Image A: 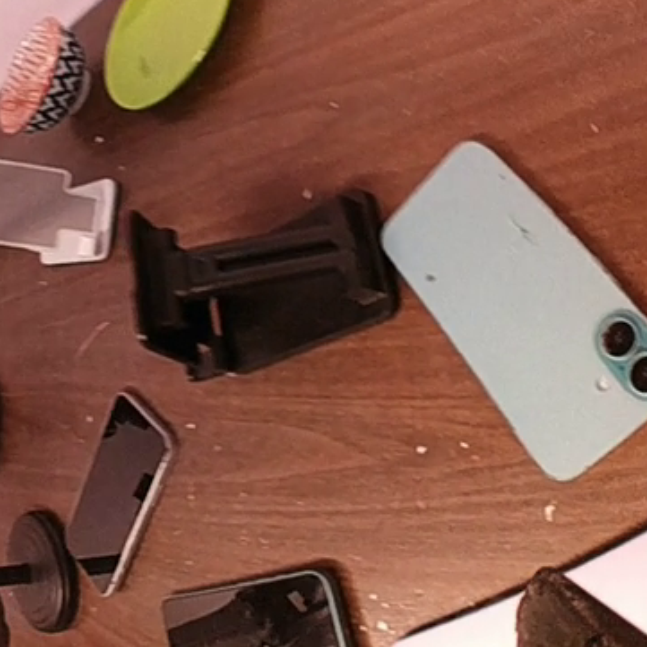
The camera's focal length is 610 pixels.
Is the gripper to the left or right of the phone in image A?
left
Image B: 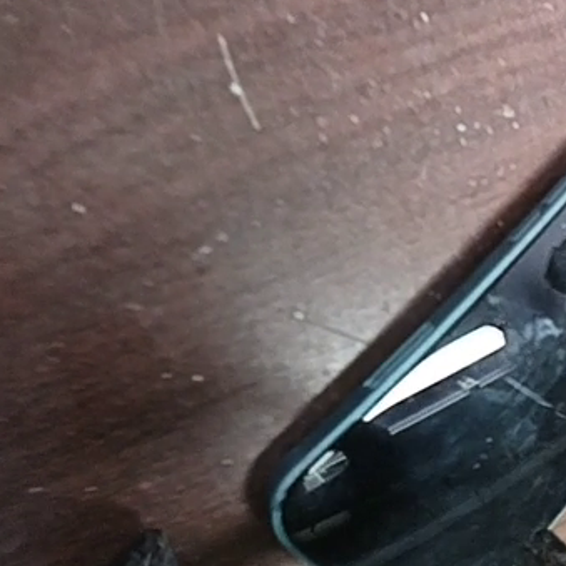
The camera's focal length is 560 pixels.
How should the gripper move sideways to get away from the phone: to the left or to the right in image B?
left
